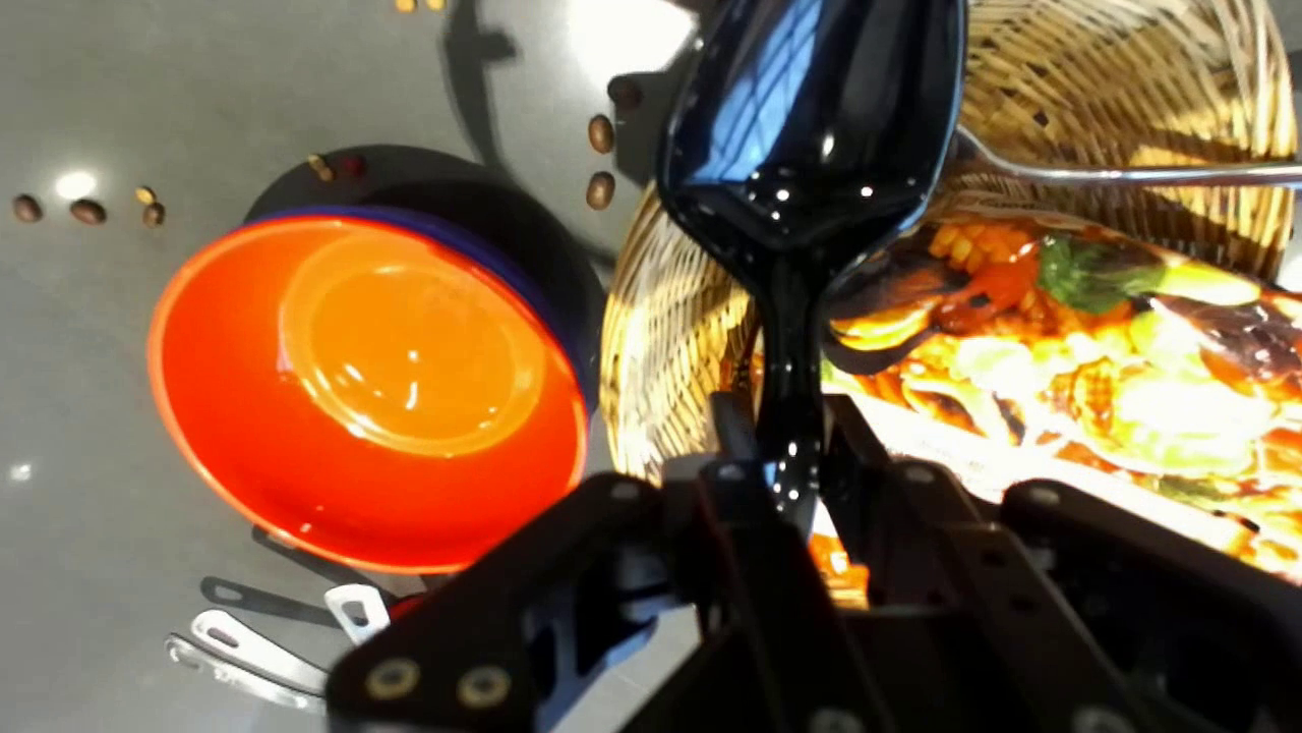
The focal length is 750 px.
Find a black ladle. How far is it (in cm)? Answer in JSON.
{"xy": [816, 113], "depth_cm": 15.1}
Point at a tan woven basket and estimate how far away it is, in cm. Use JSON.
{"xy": [1114, 82], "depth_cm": 18.0}
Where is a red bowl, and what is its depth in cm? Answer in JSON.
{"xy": [368, 395], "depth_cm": 29.3}
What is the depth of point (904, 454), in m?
0.22
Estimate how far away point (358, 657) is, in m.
0.09
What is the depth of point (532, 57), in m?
0.23
